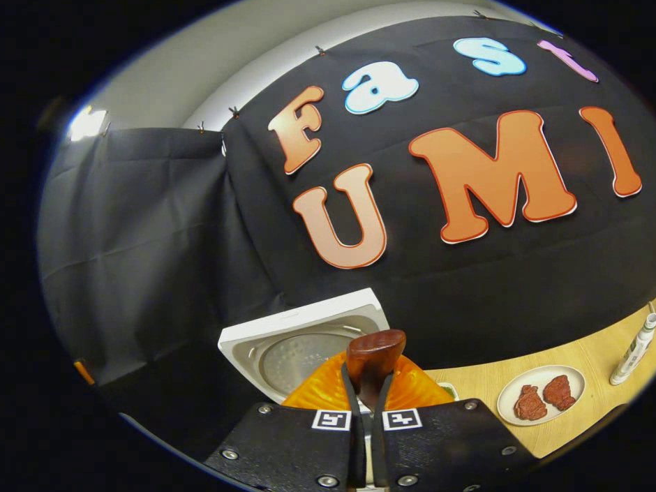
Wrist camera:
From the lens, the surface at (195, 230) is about 71.9 centimetres away.
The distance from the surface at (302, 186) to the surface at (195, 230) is 43.5 centimetres.
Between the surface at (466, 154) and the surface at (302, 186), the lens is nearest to the surface at (466, 154).
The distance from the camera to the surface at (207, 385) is 50.4 centimetres.
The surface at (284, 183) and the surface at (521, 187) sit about 72.8 centimetres from each other.
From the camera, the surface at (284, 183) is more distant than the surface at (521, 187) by 41.7 centimetres.
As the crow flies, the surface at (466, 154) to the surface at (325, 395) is 55.3 centimetres.
